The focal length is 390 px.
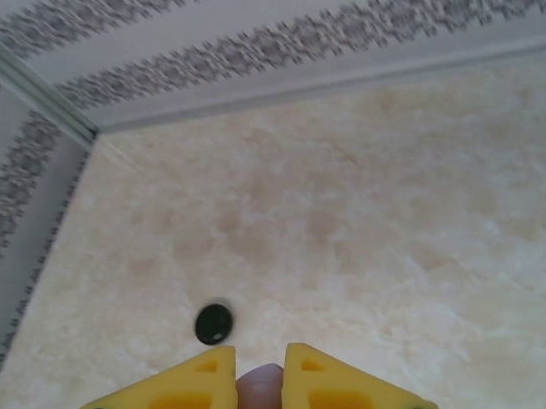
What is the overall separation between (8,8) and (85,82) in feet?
0.501

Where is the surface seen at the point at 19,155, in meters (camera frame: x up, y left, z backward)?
(0.089, 0.460, -0.695)

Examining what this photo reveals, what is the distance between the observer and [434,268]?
406mm

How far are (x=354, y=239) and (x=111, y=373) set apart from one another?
356mm

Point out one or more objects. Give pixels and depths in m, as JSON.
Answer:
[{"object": "pale pinkish earbud", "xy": [260, 389], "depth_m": 0.087}]

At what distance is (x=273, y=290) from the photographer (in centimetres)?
46.4

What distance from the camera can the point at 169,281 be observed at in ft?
1.741

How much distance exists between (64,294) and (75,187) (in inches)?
8.66

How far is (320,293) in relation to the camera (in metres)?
0.440

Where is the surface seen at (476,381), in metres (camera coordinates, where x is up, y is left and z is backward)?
(-0.156, -0.180, -0.346)

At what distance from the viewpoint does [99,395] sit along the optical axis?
1.597ft

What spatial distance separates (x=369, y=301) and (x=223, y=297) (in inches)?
7.04

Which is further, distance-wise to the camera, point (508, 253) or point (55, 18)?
point (55, 18)

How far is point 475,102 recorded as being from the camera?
48.0 cm

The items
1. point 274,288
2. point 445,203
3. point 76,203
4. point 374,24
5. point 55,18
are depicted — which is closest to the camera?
point 445,203

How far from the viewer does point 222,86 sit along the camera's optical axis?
2.139 feet

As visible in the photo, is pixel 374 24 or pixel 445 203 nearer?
pixel 445 203

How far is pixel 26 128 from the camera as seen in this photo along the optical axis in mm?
710
